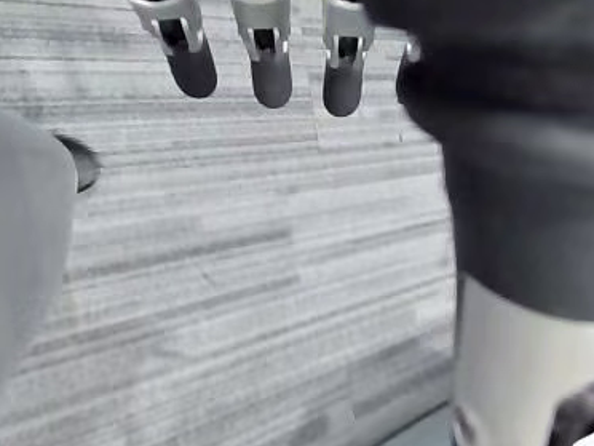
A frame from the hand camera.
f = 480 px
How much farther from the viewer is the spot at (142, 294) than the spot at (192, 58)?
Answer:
Looks like 17.5 inches.
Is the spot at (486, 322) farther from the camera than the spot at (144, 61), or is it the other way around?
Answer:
The spot at (144, 61) lies farther out.
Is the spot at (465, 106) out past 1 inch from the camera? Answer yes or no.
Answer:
Yes
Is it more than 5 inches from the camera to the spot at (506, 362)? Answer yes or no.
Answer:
No
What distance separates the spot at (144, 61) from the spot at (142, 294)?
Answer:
It's about 11.4 inches.
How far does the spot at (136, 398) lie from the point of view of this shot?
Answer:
The spot at (136, 398) sits about 24.0 inches away.
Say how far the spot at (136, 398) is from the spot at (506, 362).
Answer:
~24.1 inches
